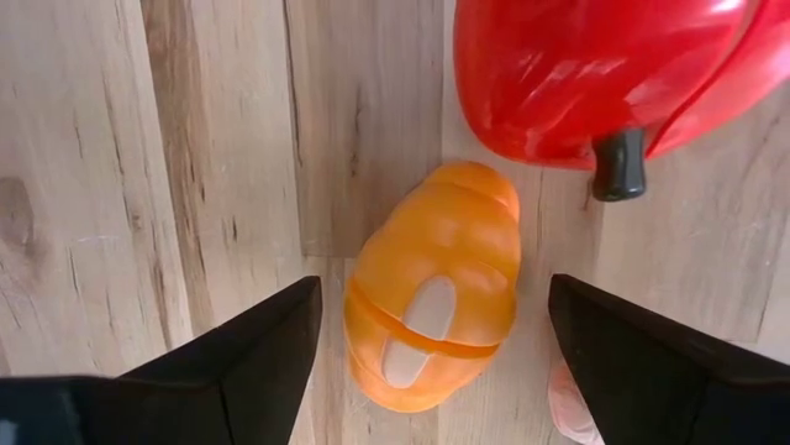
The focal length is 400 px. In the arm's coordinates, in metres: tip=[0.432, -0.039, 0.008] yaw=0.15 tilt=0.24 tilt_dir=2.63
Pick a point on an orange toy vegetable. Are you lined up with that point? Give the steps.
Orange toy vegetable: pixel (432, 287)
Spot straight below the gripper: (442, 290)
Offset right in the image ≈ -0.001 m
Offset up in the image ≈ 0.009 m
Image right, in the arm's axes = (cos(yaw), sin(yaw)) = (cos(0.15), sin(0.15)) = (0.989, 0.149)
Image up, in the arm's axes = (-sin(yaw), cos(yaw)) = (-0.149, 0.989)
Move = offset right · image right + offset up · image up = -0.001 · (0.989, 0.149) + 0.009 · (-0.149, 0.989) = (-0.002, 0.009) m
Target = tip + move = (0.432, -0.039) + (-0.002, 0.009) = (0.430, -0.030) m
Length of the move = √((-0.002)² + 0.009²) = 0.009 m
Lined up (within 0.02 m)? 0.009 < 0.02, so yes
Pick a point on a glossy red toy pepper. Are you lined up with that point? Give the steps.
Glossy red toy pepper: pixel (593, 74)
Spot straight below the gripper: (442, 290)
Offset right in the image ≈ 0.024 m
Offset up in the image ≈ 0.050 m
Image right, in the arm's axes = (cos(yaw), sin(yaw)) = (cos(0.15), sin(0.15)) = (0.989, 0.149)
Image up, in the arm's axes = (-sin(yaw), cos(yaw)) = (-0.149, 0.989)
Move = offset right · image right + offset up · image up = 0.024 · (0.989, 0.149) + 0.050 · (-0.149, 0.989) = (0.016, 0.053) m
Target = tip + move = (0.432, -0.039) + (0.016, 0.053) = (0.448, 0.014) m
Length of the move = √(0.016² + 0.053²) = 0.055 m
Lined up (within 0.02 m)? 0.055 ≥ 0.02, so no
